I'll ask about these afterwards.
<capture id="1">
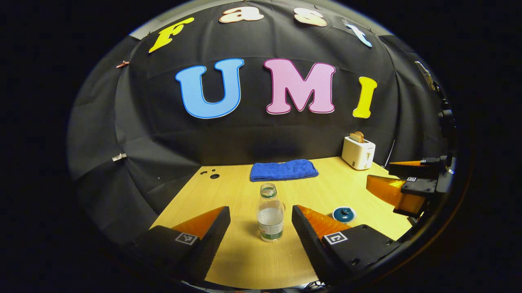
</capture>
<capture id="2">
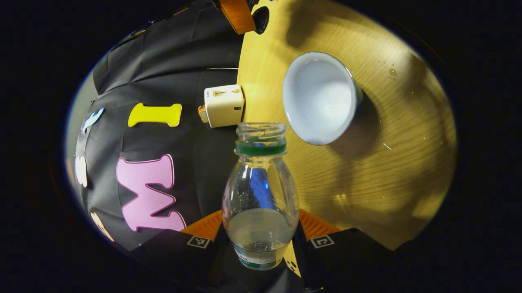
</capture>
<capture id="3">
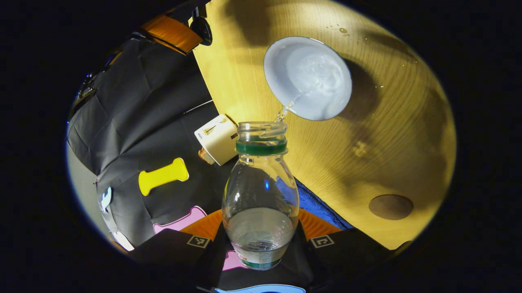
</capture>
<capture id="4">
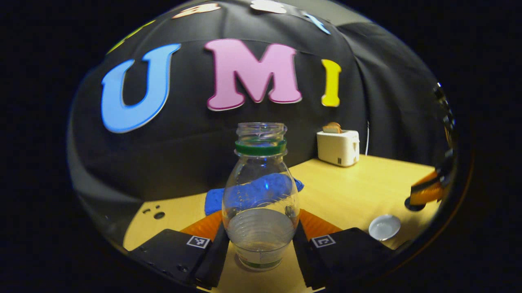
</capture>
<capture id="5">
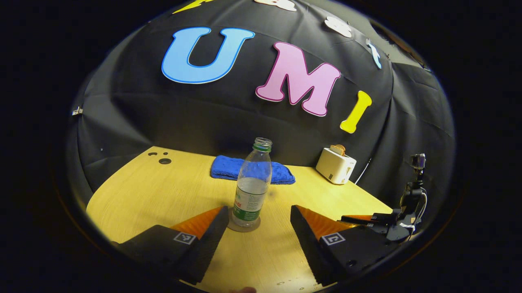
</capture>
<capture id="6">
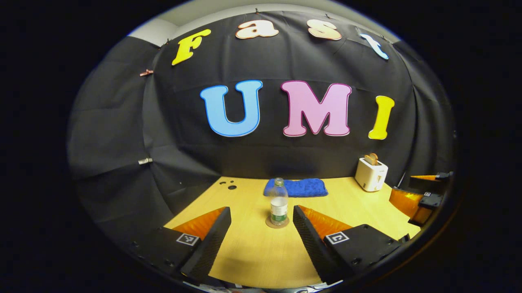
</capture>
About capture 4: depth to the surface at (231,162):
17 inches
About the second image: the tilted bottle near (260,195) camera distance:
3 inches
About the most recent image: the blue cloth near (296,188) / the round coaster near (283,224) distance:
10 inches
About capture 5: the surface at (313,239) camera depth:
3 inches
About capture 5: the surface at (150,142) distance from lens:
17 inches
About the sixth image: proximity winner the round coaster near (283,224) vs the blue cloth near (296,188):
the round coaster
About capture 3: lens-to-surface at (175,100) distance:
25 inches
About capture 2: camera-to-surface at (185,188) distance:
15 inches
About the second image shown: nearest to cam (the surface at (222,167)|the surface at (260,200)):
the surface at (260,200)
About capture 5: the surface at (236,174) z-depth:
17 inches
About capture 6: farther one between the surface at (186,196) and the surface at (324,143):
the surface at (186,196)
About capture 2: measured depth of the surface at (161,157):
16 inches
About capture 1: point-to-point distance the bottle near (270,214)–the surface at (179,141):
24 inches
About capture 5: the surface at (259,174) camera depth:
8 inches
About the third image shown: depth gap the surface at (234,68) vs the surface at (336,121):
3 inches
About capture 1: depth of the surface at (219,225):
4 inches
